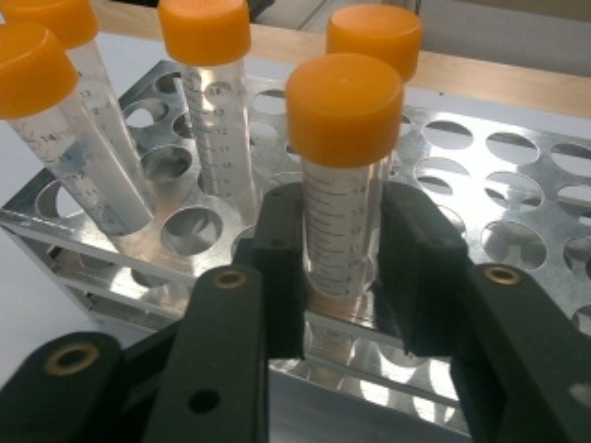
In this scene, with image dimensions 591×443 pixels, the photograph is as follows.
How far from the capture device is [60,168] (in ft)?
0.34

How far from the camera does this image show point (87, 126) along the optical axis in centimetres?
10.0

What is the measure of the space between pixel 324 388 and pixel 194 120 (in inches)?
4.50

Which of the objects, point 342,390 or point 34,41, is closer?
point 34,41

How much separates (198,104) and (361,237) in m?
0.06

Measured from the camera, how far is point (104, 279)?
5.86 inches

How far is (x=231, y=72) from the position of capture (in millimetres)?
102

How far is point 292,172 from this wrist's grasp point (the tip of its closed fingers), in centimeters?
3.9

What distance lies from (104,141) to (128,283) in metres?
0.06

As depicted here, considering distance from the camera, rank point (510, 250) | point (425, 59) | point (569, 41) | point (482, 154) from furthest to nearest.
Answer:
point (569, 41), point (425, 59), point (482, 154), point (510, 250)

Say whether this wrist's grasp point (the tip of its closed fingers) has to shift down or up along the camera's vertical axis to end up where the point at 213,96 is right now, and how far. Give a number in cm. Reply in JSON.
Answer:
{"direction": "up", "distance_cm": 3.9}

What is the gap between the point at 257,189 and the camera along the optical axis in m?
0.14

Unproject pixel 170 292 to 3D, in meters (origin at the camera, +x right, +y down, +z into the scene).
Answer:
(-0.044, 0.025, 0.143)

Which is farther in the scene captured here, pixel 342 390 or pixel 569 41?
pixel 569 41

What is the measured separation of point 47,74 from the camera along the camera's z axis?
0.08 meters

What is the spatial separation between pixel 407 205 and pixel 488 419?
0.142 feet

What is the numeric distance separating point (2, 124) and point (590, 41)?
7.290ft

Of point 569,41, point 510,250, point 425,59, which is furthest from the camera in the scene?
point 569,41

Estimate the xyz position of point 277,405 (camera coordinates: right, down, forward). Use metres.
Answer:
(-0.007, 0.073, 0.159)

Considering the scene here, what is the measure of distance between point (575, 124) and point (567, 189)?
0.607 feet

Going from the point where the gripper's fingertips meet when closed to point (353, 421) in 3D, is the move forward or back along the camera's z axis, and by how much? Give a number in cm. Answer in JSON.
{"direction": "forward", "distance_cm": 4.2}

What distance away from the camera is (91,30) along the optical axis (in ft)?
0.37

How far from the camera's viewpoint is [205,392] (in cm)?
5.0

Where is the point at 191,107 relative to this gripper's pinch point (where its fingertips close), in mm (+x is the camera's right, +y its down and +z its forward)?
(-43, -38, 1)

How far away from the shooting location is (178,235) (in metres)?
0.12

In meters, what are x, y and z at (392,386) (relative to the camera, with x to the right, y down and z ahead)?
(0.030, 0.052, 0.123)

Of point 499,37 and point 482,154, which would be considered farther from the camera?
point 499,37
